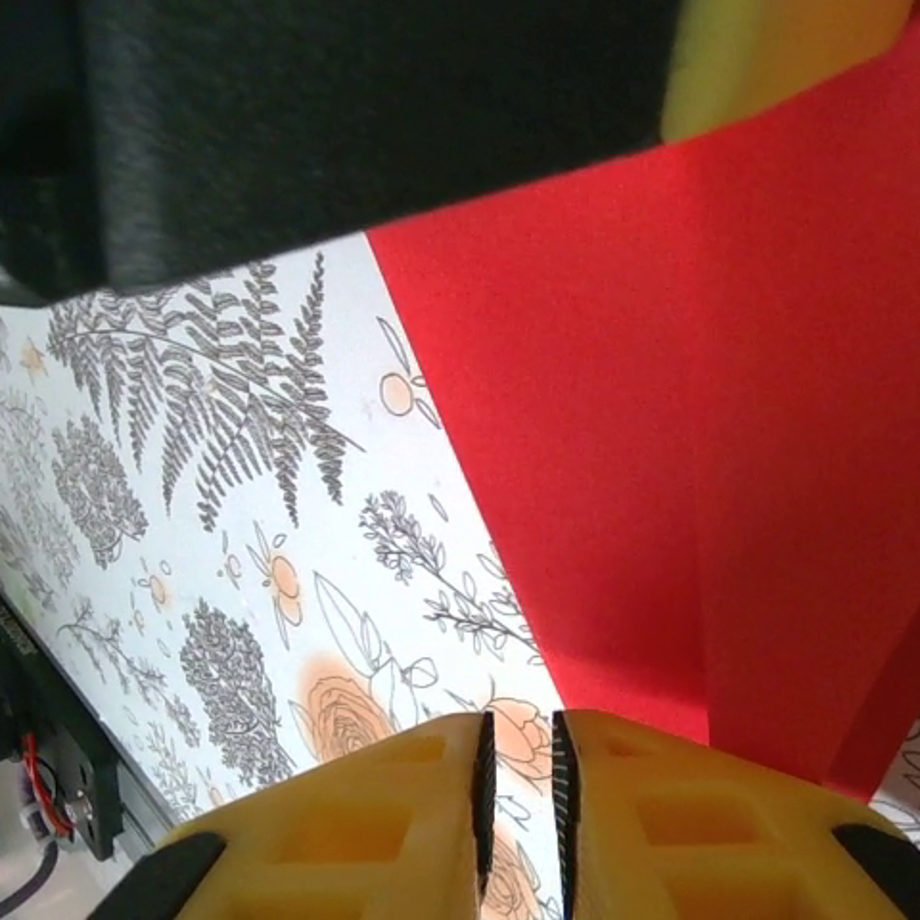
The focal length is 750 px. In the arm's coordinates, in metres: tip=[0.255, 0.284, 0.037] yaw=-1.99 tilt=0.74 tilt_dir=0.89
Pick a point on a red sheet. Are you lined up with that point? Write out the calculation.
Red sheet: pixel (848, 292)
Going straight down, the gripper lands at: (631, 666)
Offset right in the picture ≈ 0.027 m
Offset up in the picture ≈ 0.055 m
Picture right, in the arm's axes = (cos(yaw), sin(yaw)) = (cos(-1.99), sin(-1.99)) = (-0.407, -0.913)
Picture up, in the arm's axes = (-sin(yaw), cos(yaw)) = (0.913, -0.407)
Move = offset right × picture right + offset up × picture up = 0.027 × (-0.407, -0.913) + 0.055 × (0.913, -0.407) = (0.039, -0.047) m
New position = tip + move = (0.255, 0.284) + (0.039, -0.047) = (0.294, 0.237) m
Length of the move = √(0.039² + (-0.047)²) = 0.061 m
Lined up (within 0.02 m)? 0.061 ≥ 0.02, so no
